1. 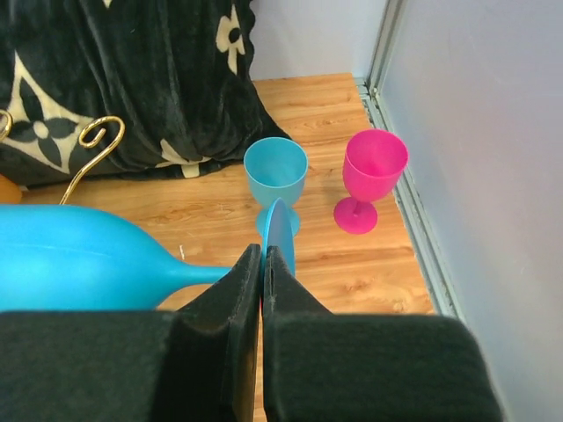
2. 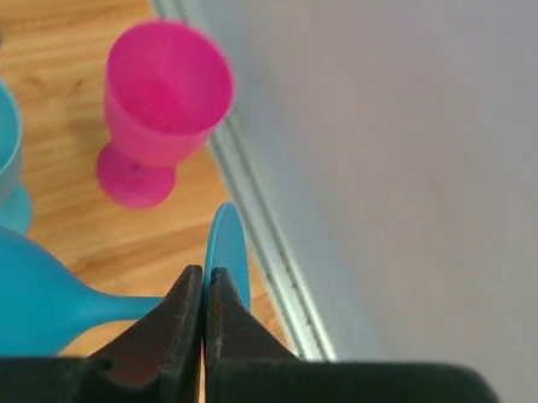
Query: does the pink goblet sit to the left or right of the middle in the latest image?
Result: Left
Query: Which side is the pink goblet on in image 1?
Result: Right
